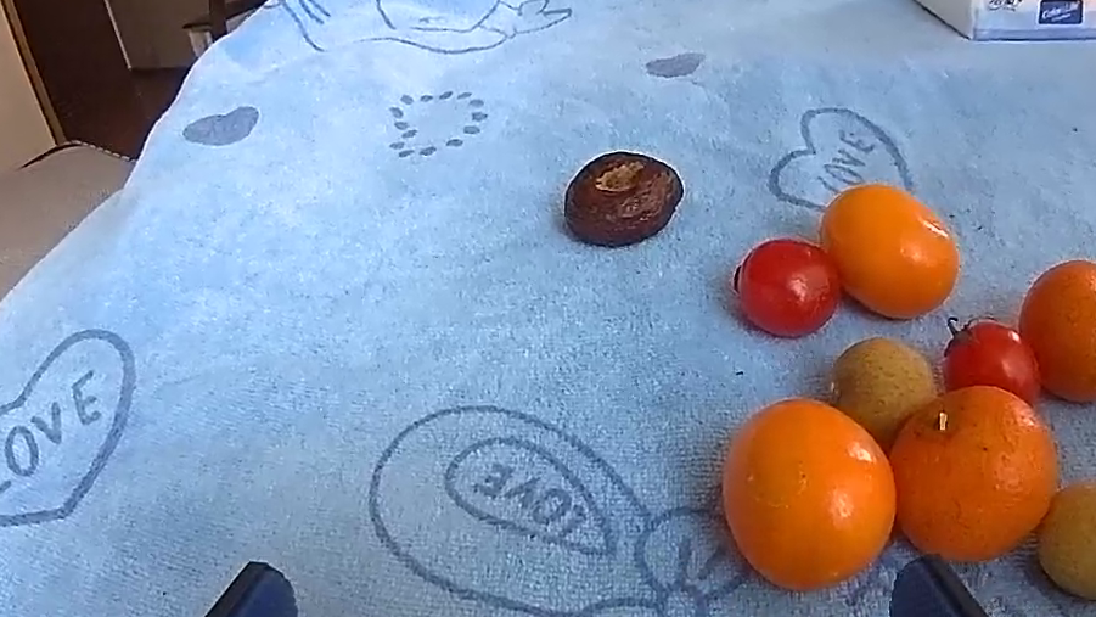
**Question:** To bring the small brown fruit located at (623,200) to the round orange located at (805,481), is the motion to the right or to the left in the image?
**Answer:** right

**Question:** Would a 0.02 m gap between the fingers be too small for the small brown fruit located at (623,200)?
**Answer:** yes

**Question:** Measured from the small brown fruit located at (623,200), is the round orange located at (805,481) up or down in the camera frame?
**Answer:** down

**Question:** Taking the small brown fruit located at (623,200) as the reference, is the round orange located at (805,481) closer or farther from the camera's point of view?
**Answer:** closer

